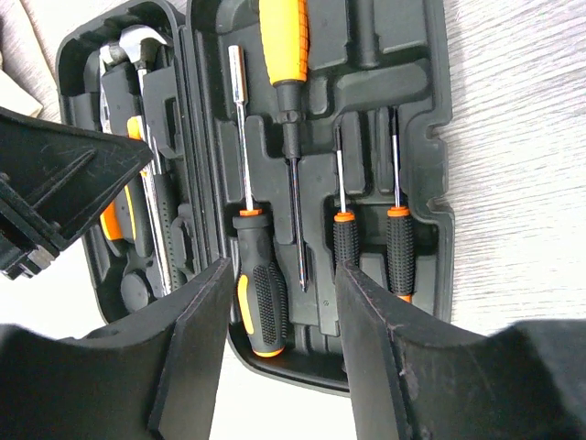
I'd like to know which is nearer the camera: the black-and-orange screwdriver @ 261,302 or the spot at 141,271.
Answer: the black-and-orange screwdriver @ 261,302
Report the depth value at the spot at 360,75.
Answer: 19.6 centimeters
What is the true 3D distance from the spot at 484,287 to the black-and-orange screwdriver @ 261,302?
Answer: 12.9 centimeters
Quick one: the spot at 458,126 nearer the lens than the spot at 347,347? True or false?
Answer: false
